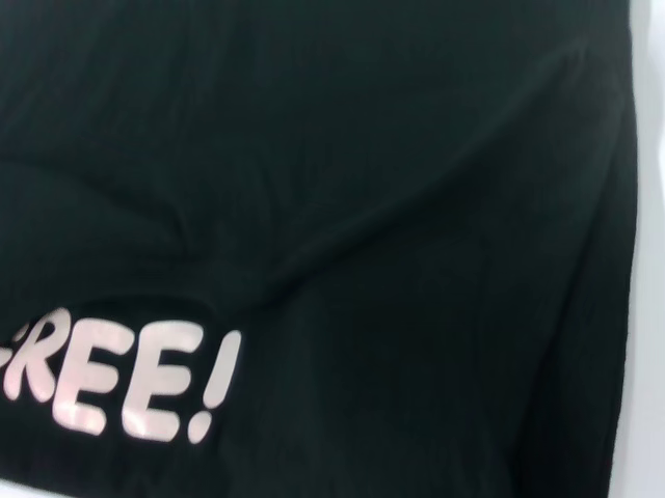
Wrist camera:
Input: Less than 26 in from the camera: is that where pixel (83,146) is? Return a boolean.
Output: True
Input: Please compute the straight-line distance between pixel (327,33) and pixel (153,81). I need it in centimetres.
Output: 11.8
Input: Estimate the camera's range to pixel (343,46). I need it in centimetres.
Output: 36.0
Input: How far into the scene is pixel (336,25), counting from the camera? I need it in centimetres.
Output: 36.4
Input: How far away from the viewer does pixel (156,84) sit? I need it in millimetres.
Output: 398
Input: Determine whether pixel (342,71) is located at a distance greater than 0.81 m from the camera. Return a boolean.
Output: False
